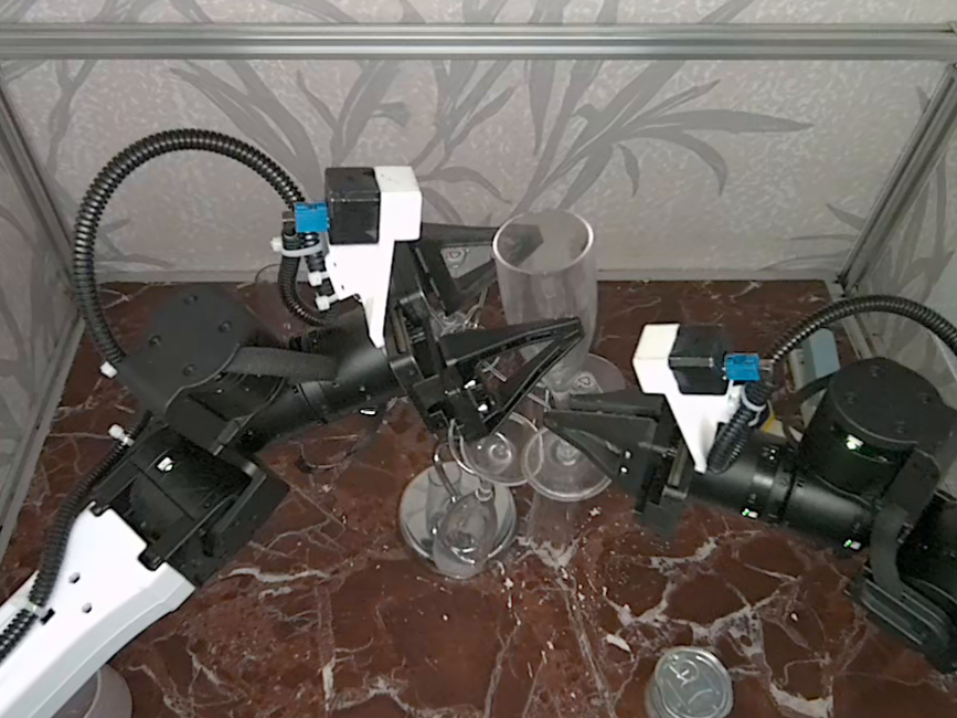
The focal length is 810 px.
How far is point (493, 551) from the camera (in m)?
0.940
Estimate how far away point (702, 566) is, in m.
0.944
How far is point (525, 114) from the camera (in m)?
1.076
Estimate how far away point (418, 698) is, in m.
0.846
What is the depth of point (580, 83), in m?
1.036
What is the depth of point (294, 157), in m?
1.121
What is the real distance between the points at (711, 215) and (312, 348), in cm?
91.0
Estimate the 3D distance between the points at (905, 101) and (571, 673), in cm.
83.7
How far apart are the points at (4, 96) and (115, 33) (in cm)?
17.7
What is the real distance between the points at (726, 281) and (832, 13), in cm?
40.8
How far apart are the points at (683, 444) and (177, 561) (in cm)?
29.5
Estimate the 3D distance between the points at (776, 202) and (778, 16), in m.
0.298
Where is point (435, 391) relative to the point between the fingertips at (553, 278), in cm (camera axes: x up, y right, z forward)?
-6.3, -6.8, -3.5
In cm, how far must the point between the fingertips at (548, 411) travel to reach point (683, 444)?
10.4
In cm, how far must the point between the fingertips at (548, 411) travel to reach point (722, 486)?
12.2
